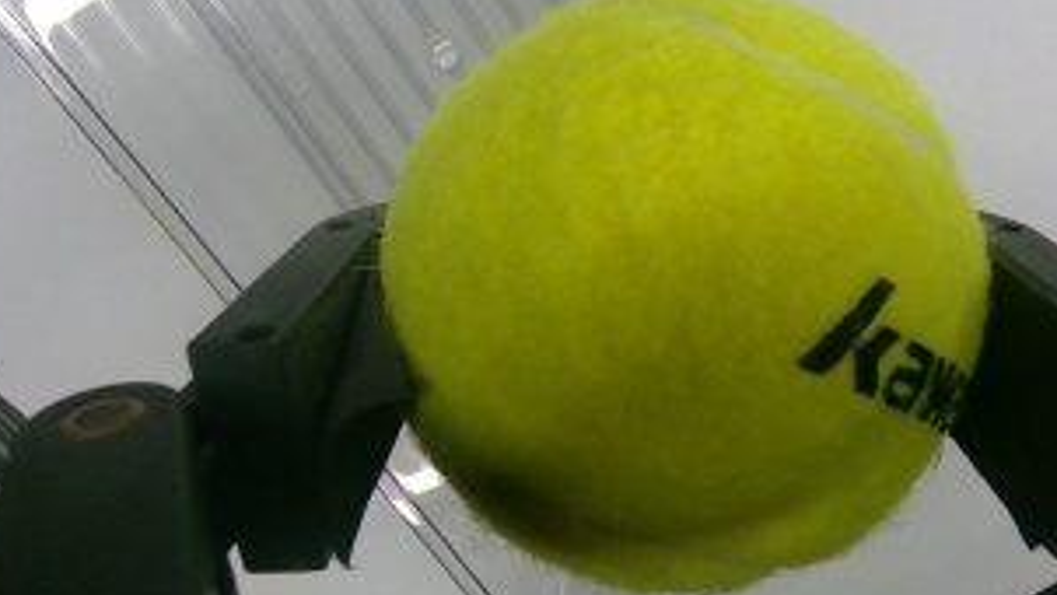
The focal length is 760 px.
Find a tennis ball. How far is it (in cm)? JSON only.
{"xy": [687, 257], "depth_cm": 5.4}
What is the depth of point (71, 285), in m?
0.20
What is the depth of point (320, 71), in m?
0.19
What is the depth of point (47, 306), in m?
0.20
